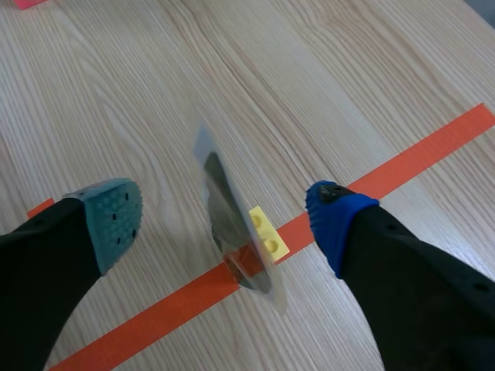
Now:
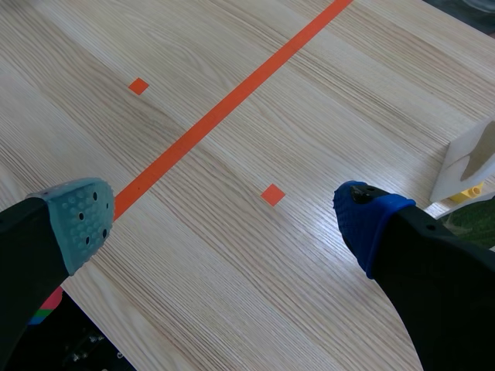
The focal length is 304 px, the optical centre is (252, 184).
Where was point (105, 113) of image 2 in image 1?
out of view
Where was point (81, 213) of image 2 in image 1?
on the gripper
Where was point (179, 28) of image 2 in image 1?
[153, 114]
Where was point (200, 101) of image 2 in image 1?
[130, 284]
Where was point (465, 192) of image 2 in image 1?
out of view
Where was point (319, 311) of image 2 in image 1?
out of view
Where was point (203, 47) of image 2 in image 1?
[178, 165]
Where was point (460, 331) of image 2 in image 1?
on the gripper
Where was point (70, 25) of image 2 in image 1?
out of view
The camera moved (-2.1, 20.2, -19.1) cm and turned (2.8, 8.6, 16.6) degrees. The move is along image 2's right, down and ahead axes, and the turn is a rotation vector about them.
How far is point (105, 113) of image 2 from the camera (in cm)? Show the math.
Match in image 1: out of view, so can't triangulate
Estimated depth ≈ 36.1 cm
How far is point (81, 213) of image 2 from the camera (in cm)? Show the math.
Match in image 1: it moves with the camera, so can't triangulate
Estimated depth ≈ 10.0 cm
